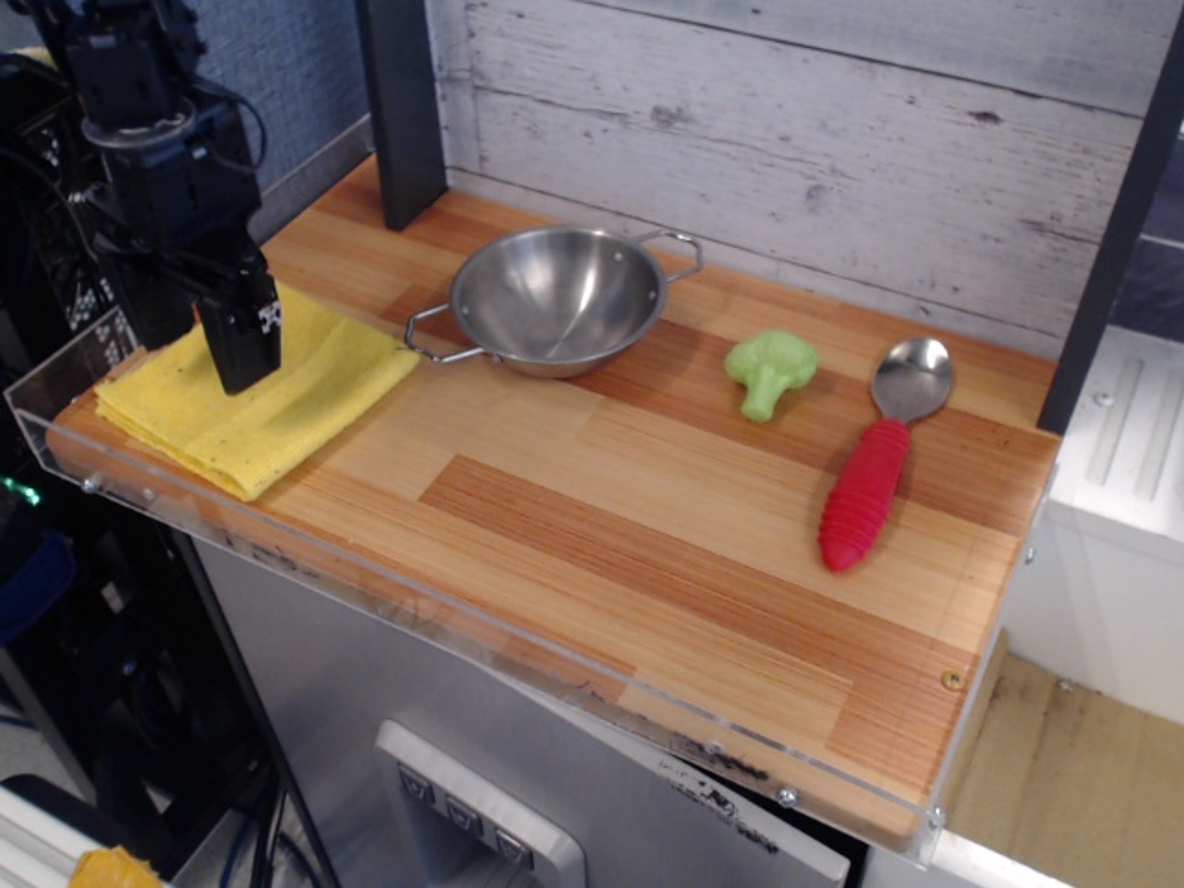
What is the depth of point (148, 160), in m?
0.41
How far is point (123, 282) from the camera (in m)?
0.47
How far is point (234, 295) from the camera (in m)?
0.43
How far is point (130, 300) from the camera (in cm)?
47.4
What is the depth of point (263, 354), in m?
0.47
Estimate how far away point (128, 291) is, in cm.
47.1
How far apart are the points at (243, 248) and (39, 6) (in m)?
0.10
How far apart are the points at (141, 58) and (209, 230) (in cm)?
7.0
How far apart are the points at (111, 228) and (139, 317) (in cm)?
3.9
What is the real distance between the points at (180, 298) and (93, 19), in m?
0.13
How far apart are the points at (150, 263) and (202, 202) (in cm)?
4.6
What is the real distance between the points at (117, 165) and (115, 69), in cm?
4.1
